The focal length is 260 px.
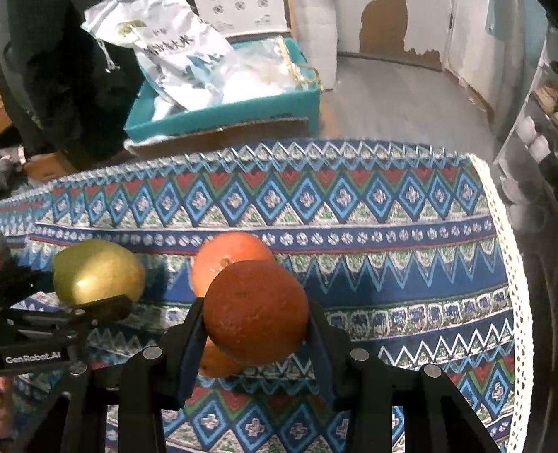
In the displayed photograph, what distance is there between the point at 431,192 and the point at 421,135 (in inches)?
31.16

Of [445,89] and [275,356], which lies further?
[445,89]

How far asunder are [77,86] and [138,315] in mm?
591

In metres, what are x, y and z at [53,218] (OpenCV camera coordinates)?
(-0.303, -0.017, 0.247)

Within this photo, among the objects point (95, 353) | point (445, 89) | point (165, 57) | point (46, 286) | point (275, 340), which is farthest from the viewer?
point (445, 89)

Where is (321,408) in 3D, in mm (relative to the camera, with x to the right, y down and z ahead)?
(37, 138, 159)

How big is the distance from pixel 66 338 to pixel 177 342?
0.259 ft

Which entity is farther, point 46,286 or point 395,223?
point 395,223

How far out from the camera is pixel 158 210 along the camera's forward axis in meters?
0.252

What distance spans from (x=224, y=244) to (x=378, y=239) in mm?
139

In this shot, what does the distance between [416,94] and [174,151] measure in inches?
45.75

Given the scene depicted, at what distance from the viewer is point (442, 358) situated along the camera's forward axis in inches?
6.27

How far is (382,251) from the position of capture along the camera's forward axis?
8.69 inches

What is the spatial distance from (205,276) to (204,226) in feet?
0.277

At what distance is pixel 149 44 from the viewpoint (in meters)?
0.336

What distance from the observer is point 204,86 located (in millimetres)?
421

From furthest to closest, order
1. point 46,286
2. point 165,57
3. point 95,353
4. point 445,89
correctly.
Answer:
point 445,89 → point 165,57 → point 95,353 → point 46,286

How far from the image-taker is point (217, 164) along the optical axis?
25.7cm

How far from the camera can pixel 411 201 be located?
23.5 centimetres

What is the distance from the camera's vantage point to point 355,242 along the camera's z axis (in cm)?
22.8

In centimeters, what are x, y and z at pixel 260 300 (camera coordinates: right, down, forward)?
(-0.6, 2.6, 8.8)

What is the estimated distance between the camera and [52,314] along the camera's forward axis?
0.100 m

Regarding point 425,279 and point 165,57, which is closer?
point 425,279
